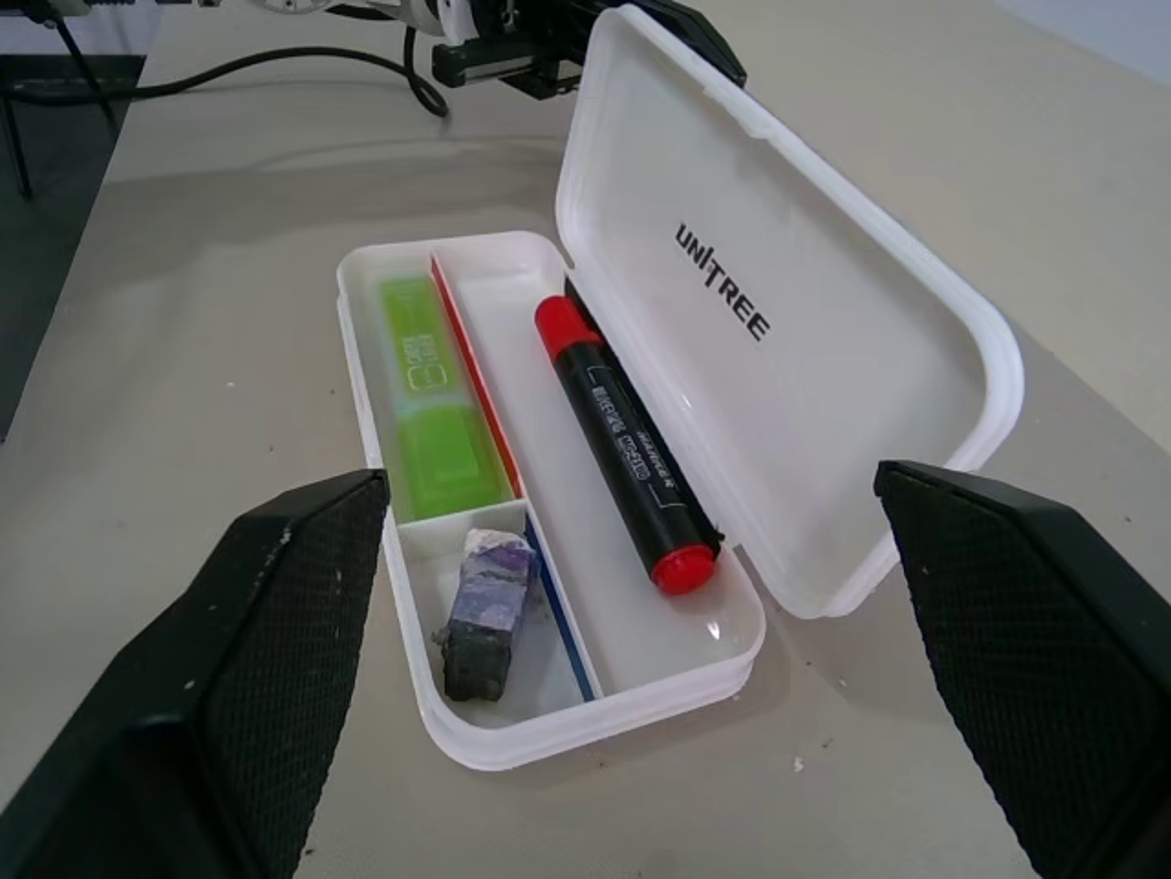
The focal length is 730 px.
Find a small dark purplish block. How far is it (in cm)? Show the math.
Location: (485, 608)
Edge pixels: (468, 700), (507, 534)
Size in the image = √((507 - 468)² + (700 - 534)²) = 171 px
Real size ≈ 4.3 cm
Distance = focal length · real size / size in the image = 730 · 4.3 / 171 = 18.4 cm
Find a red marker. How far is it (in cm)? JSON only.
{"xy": [621, 440], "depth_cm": 21.9}
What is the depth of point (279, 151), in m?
0.372
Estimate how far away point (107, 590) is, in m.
0.194
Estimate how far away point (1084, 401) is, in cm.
27.7
